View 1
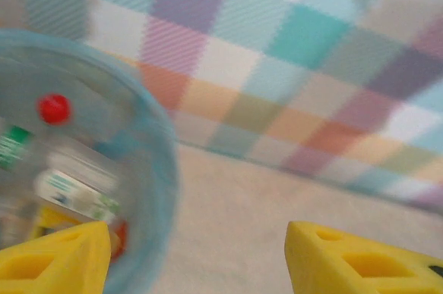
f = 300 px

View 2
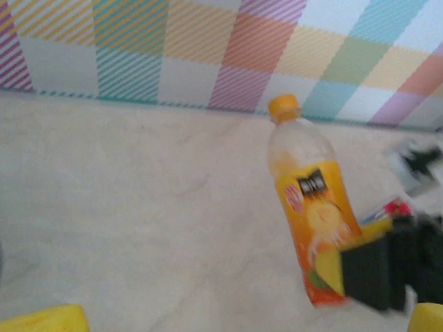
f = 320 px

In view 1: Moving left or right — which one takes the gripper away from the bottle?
Right
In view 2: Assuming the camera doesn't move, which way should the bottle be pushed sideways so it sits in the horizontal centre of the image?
Left
